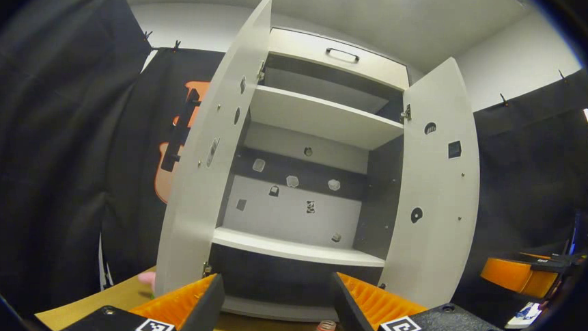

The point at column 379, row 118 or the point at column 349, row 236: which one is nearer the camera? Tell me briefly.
Should be the point at column 379, row 118.
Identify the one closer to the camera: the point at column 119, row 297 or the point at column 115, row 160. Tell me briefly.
It looks like the point at column 119, row 297 is nearer.
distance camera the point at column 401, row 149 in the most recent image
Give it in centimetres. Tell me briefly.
That's 61.8 cm.
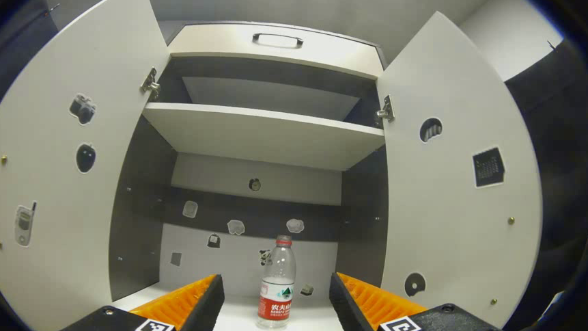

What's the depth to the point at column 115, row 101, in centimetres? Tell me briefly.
I'd estimate 23.3 cm.
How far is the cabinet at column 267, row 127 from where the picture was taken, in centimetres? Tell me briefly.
I'd estimate 40.6 cm.
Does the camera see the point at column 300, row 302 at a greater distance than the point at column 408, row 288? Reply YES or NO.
YES
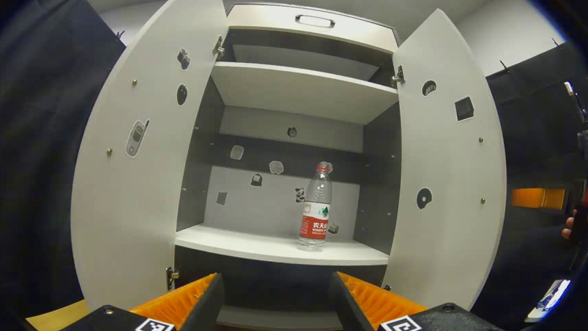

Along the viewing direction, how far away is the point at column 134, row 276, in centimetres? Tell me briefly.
Maybe 20.9 cm.
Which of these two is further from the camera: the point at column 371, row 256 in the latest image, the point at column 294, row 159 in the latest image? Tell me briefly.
The more distant is the point at column 294, row 159 in the latest image.
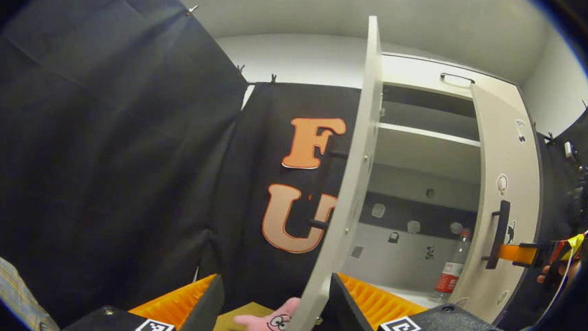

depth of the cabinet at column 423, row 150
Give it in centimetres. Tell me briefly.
The camera is 53.2 cm from the cabinet at column 423, row 150.
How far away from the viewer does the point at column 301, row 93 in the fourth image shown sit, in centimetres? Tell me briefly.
Its depth is about 113.5 cm.
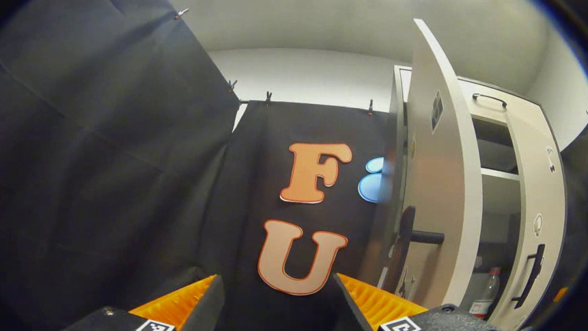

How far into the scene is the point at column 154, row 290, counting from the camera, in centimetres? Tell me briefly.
50.1 cm from the camera.
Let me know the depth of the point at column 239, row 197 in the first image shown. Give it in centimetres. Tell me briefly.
Estimated at 74.8 cm.
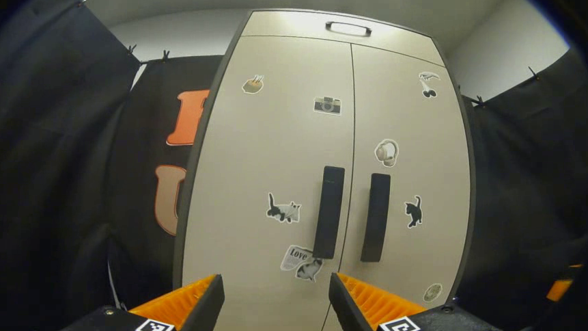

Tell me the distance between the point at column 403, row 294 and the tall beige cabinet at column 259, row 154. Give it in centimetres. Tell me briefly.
Around 38.8 cm.
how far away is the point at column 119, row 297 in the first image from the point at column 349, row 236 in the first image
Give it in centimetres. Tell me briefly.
About 89.8 cm, straight-line.
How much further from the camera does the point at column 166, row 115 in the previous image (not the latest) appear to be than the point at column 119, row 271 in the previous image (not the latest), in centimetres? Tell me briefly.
20.6 cm, approximately.
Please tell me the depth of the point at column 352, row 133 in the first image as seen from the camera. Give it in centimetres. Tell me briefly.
72.5 cm, roughly.
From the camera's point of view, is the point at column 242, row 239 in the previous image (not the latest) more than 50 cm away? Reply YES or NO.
YES
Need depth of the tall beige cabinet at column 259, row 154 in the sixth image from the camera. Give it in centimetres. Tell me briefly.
It's 35.6 cm away.
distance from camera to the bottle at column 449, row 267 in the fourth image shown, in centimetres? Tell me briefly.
It's about 36.8 cm away.
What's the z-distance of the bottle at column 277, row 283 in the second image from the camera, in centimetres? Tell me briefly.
Roughly 32.2 cm from the viewpoint.
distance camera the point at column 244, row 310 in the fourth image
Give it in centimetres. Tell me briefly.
Approximately 78.3 cm.
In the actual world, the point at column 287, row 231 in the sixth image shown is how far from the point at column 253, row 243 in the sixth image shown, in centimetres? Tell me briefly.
I get 5.7 cm.
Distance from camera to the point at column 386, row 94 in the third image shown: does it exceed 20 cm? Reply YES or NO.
YES
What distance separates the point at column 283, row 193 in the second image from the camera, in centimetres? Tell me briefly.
59.1 cm or so.
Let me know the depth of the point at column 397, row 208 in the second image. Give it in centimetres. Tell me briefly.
About 32.1 cm from the camera.
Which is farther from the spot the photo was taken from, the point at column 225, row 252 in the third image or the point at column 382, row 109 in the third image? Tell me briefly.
That would be the point at column 382, row 109 in the third image.
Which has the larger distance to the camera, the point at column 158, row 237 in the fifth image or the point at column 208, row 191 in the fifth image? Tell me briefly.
The point at column 208, row 191 in the fifth image sits farther back.
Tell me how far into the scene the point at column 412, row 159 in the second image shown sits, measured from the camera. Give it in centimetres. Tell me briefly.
Somewhere near 30.0 cm.
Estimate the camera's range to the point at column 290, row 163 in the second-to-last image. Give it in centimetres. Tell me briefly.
Roughly 92.2 cm from the viewpoint.
